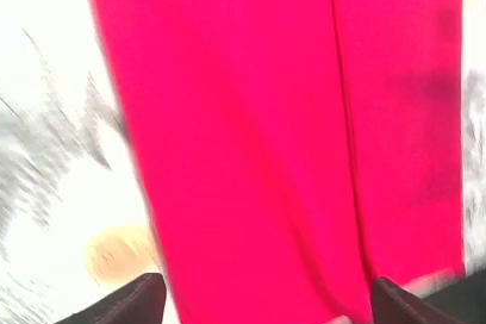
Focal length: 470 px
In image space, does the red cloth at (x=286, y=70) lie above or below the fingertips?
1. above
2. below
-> 1
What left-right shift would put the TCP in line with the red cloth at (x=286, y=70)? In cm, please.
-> right: 1.1 cm
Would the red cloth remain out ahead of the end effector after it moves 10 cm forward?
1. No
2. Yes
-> 2
